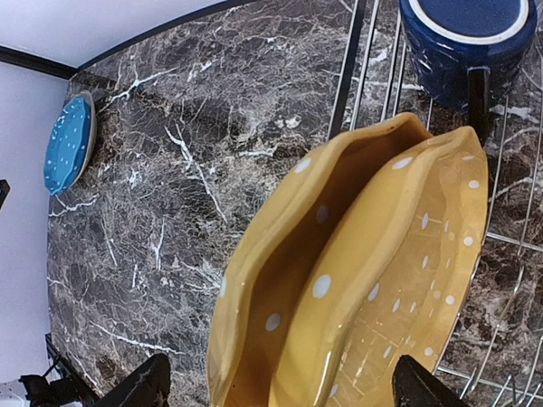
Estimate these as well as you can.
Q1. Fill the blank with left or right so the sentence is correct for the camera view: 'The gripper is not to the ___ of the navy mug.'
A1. right

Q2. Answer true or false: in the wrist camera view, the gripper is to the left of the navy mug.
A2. true

